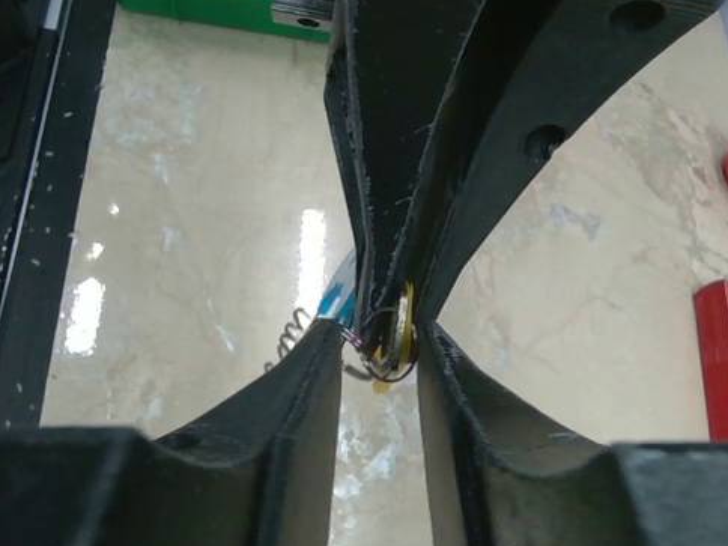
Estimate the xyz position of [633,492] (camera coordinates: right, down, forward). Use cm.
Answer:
(1.5, 1.2, 3.2)

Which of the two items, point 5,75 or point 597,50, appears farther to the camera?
point 5,75

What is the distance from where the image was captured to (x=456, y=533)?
7.5 centimetres

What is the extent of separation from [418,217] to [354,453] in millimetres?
349

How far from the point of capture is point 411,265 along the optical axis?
0.14 m

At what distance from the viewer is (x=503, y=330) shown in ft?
1.67

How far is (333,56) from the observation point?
14.9 cm

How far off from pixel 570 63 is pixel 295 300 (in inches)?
15.52

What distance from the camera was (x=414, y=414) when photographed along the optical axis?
18.41 inches

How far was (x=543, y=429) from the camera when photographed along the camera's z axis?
8.0cm

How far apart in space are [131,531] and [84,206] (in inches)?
18.63

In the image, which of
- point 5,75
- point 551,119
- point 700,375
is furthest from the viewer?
point 700,375

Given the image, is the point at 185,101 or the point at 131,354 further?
the point at 185,101

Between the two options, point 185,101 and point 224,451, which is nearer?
point 224,451

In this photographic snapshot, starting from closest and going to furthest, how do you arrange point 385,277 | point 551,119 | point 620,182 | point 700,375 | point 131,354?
point 551,119 < point 385,277 < point 131,354 < point 700,375 < point 620,182

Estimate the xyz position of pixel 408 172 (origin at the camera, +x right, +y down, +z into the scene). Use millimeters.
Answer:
(9, -21, 120)

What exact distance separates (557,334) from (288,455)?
48.6cm

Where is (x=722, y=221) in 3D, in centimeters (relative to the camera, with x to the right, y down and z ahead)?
(38.3, -5.5, 61.4)

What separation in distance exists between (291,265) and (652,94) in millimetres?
465

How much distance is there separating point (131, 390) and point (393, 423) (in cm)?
19.4

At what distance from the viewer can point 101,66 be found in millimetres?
504

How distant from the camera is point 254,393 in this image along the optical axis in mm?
97

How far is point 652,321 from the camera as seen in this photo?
55.1 cm
